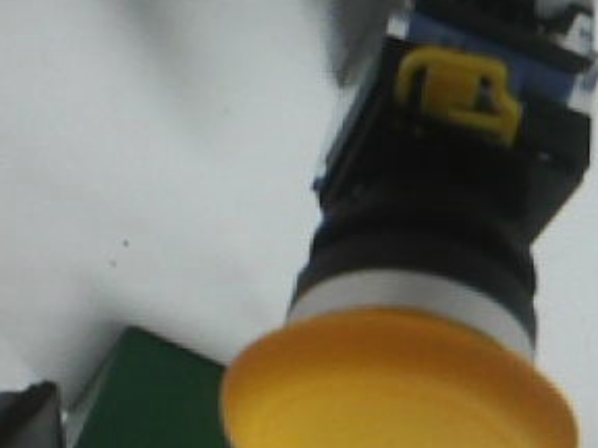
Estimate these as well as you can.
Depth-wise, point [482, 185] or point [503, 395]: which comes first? point [503, 395]
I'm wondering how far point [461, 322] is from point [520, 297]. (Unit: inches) 0.6 in
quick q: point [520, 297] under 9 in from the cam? yes
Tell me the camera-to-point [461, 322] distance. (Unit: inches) 4.1 in
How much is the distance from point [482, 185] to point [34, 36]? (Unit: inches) 3.5 in
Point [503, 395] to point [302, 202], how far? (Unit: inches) 3.9 in
